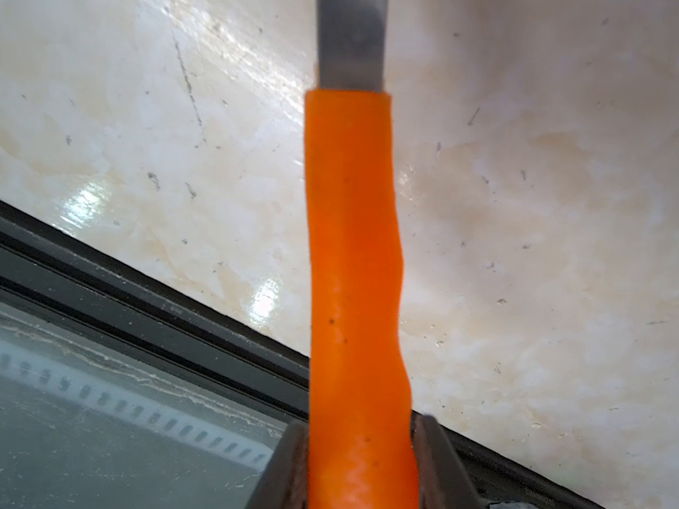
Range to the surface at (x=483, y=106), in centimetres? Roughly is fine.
12 centimetres
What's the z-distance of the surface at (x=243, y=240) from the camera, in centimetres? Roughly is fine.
16 centimetres
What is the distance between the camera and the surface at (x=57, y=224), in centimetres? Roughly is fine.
17 centimetres
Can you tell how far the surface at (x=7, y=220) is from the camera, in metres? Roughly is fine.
0.17 metres
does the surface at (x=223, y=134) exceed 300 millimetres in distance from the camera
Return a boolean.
False
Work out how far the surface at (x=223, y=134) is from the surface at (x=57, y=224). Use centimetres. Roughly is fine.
9 centimetres
